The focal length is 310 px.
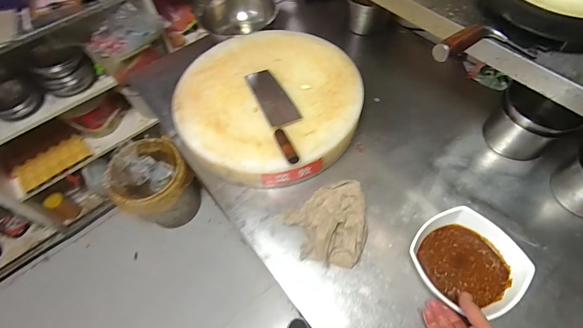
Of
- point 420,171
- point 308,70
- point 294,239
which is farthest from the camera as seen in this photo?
point 308,70

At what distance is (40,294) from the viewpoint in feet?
4.720

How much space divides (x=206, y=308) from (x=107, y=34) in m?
1.193

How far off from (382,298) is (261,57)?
0.656 metres

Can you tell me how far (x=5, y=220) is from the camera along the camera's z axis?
138.4 centimetres

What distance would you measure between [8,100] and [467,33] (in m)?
1.551

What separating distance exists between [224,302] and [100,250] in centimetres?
68.9

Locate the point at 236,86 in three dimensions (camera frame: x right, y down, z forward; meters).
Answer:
(-0.142, -0.199, 0.788)

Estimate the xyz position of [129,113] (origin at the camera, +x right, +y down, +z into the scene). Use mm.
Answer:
(-793, -249, 1494)

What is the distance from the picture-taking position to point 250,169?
0.658m

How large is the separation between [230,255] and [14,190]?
3.202 feet

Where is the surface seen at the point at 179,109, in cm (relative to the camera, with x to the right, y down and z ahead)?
(-27.8, -13.5, 75.6)

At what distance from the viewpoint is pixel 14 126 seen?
3.679 ft

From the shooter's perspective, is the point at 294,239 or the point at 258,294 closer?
the point at 294,239

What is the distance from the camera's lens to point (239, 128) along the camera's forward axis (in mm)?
719

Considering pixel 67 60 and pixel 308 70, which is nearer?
pixel 308 70

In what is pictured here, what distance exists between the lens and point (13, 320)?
140.2 cm

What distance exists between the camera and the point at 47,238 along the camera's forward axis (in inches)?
58.62

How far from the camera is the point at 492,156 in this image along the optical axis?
73.2 cm

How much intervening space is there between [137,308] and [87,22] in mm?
1200

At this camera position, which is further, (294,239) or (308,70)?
(308,70)

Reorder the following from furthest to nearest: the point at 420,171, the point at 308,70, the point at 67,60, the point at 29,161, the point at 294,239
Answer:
the point at 29,161, the point at 67,60, the point at 308,70, the point at 420,171, the point at 294,239

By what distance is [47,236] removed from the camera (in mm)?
1486
